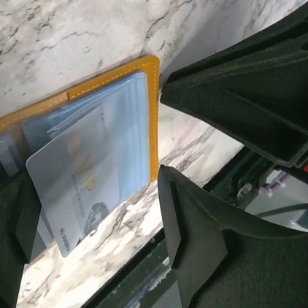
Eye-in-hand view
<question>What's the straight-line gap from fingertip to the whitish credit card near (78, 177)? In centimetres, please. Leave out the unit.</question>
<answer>1.5</answer>
